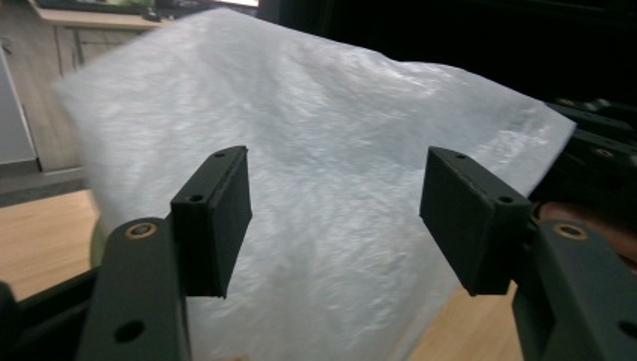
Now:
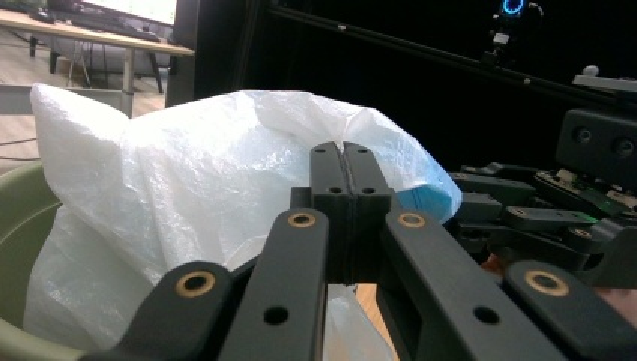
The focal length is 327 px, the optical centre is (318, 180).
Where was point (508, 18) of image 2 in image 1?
out of view
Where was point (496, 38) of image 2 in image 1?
out of view
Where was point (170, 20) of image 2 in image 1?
[254, 2]
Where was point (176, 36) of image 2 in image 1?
[260, 16]
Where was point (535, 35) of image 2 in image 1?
out of view
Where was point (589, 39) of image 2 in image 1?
out of view
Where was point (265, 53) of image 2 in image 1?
[345, 25]
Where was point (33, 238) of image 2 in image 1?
hidden
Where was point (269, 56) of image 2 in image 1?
[349, 28]
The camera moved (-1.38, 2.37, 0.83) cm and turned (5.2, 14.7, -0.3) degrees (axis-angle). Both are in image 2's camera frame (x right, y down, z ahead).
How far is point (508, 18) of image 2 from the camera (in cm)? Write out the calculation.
Match in image 1: out of view, so can't triangulate
Estimated depth ≈ 98.2 cm
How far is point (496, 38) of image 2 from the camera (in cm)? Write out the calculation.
Match in image 1: out of view, so can't triangulate
Estimated depth ≈ 102.6 cm
